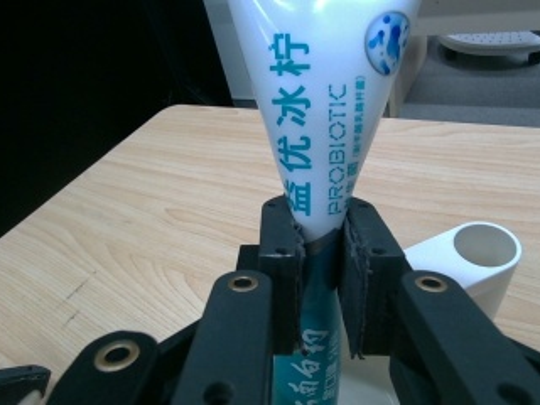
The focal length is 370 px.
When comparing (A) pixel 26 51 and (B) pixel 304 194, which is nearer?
(B) pixel 304 194

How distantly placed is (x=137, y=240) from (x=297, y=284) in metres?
0.276

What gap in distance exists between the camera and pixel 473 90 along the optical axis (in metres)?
1.427

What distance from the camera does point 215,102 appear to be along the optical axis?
1459 mm

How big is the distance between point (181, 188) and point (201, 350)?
32.5cm

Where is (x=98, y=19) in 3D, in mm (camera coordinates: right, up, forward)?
(-579, 621, 1255)

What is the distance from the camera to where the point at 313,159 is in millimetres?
77

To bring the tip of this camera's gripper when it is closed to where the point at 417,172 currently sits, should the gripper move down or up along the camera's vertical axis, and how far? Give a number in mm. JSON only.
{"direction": "up", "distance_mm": 31}

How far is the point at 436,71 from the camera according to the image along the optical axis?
63.38 inches

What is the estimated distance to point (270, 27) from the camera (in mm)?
64

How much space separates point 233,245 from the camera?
293mm

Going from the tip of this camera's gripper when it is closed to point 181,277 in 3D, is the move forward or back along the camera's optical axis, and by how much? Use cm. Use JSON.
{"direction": "forward", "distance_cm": 16.8}

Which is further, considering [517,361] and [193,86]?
[193,86]

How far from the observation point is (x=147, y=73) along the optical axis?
56.95 inches

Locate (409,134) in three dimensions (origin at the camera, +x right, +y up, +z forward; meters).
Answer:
(0.133, 0.065, 0.345)

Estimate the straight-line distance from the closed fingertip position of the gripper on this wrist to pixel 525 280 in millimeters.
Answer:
176

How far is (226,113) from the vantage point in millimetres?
465

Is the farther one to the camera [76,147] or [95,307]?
[76,147]

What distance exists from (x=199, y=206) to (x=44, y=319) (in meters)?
0.148

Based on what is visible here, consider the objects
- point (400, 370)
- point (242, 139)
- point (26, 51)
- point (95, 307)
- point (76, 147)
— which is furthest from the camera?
point (76, 147)

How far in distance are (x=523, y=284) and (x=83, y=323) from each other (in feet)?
0.972

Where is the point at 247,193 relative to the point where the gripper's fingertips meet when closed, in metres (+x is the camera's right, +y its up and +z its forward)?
(-0.033, 0.015, 0.225)

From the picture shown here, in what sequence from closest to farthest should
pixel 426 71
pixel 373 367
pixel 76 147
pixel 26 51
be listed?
pixel 373 367 < pixel 26 51 < pixel 76 147 < pixel 426 71

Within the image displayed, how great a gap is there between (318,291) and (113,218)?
0.310 metres

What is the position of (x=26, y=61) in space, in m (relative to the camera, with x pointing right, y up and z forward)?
(-0.740, 0.429, 1.132)

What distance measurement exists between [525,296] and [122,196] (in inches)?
13.92

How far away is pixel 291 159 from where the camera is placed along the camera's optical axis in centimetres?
7.9
